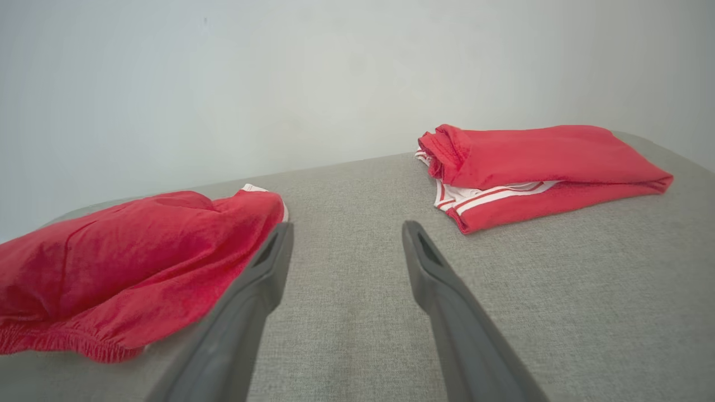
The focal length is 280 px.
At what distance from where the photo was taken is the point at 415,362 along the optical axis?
0.15 metres

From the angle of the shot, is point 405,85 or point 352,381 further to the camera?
point 405,85

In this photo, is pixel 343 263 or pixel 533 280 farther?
pixel 343 263

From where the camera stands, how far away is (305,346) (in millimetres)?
173

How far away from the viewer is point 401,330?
17.0 cm

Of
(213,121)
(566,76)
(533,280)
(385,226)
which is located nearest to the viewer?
(533,280)

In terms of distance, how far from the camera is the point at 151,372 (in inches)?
6.99

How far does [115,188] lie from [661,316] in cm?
90.3

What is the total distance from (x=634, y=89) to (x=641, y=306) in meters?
0.50

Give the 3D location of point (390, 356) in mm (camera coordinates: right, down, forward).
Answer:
(20, 92, 159)

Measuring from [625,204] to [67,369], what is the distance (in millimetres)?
458

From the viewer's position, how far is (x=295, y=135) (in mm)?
540

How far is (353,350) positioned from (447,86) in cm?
45.4

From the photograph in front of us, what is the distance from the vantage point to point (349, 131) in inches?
20.89

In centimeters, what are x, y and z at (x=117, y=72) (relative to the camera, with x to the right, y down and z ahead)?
(-45.1, -23.8, 49.5)

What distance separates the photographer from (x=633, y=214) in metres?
0.21

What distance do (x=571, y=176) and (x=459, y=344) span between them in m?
0.24

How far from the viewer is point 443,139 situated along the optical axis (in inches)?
11.88

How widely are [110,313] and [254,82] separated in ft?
1.40

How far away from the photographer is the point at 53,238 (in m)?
0.18

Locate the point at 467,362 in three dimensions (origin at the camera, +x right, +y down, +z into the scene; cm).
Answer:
(2.4, 3.6, 5.9)

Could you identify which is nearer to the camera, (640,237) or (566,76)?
(640,237)

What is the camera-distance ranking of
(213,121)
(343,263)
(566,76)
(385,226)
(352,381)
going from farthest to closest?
(213,121)
(566,76)
(385,226)
(343,263)
(352,381)
